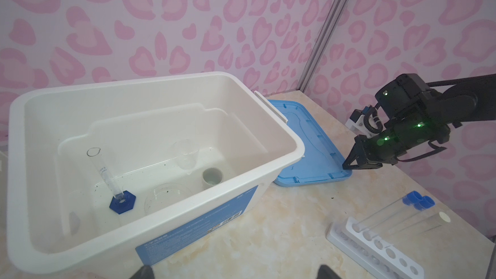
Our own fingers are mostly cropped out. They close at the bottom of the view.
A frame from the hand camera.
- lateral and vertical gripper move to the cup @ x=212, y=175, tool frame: Left 0.040 meters; down 0.108 meters.
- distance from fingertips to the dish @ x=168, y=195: 0.309 meters.
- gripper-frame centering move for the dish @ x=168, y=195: Left 0.123 meters; down 0.127 meters.
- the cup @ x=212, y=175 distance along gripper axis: 0.294 meters.
